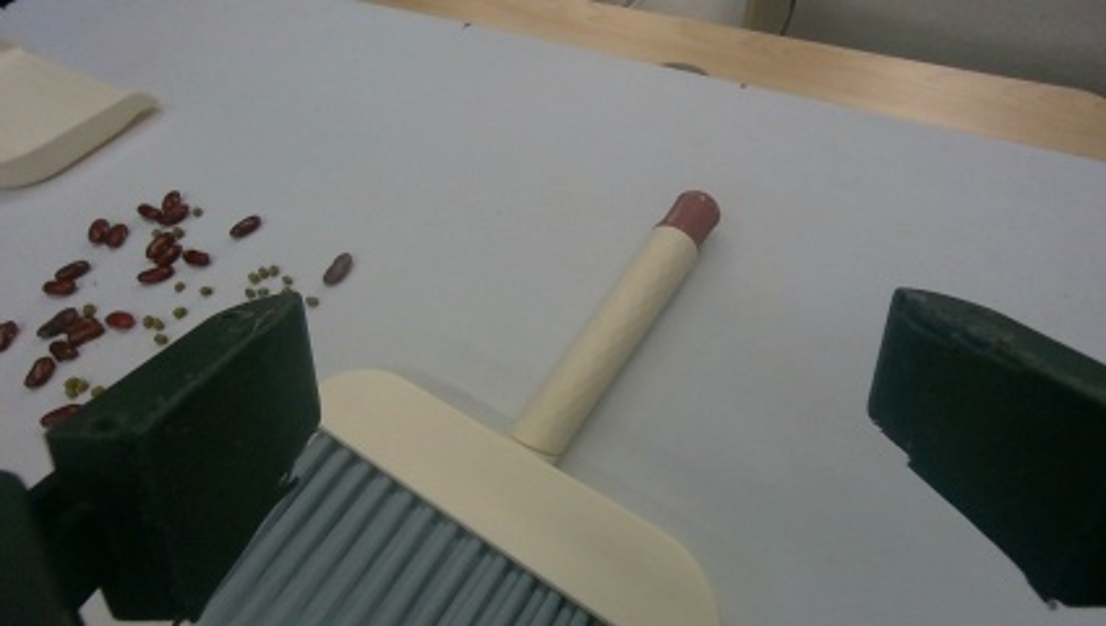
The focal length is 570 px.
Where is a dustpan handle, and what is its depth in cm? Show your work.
Pixel: (585, 371)
Edge pixels: (598, 308), (641, 338)
Size in the image = sqrt((641 - 598)^2 + (338 - 308)^2) = 52 px
Actual size ≈ 2.1 cm
Distance = focal length * actual size / size in the image = 570 * 2.1 / 52 = 23.0 cm
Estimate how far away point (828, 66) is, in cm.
37.4
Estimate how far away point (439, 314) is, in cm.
25.2
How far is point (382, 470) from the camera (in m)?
0.210
